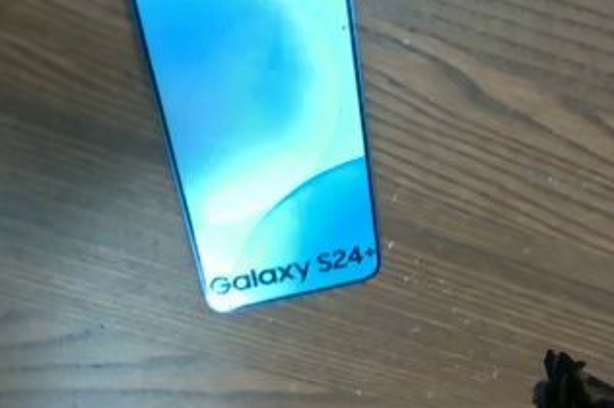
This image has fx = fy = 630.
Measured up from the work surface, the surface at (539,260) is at 0 cm.
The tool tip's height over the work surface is 16 cm.
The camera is 23 cm above the work surface.
